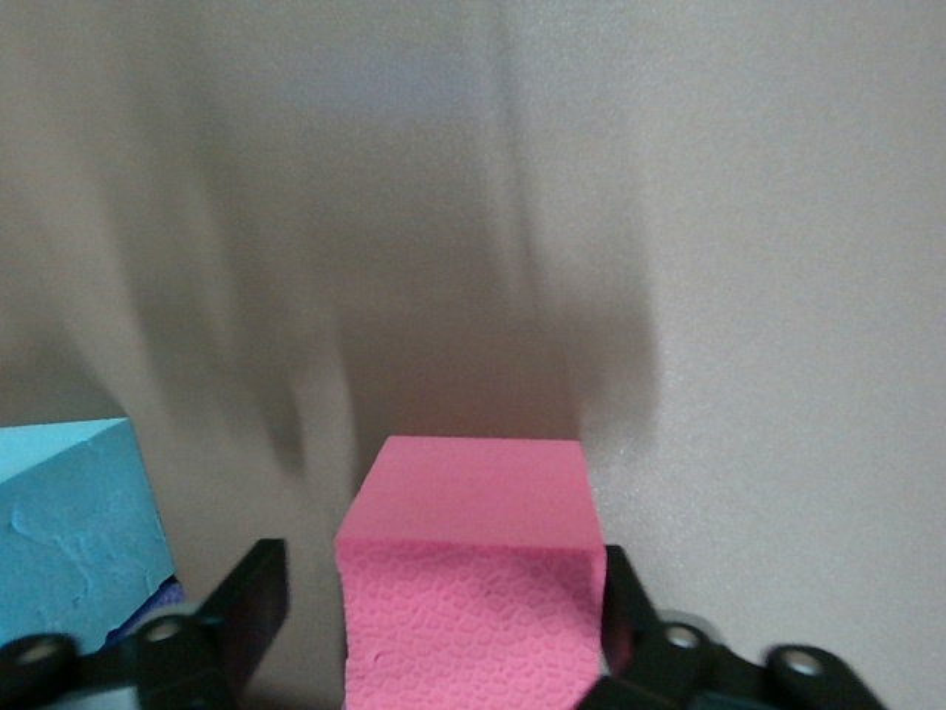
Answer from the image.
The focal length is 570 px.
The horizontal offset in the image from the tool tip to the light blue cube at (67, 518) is 0.10 meters to the left.
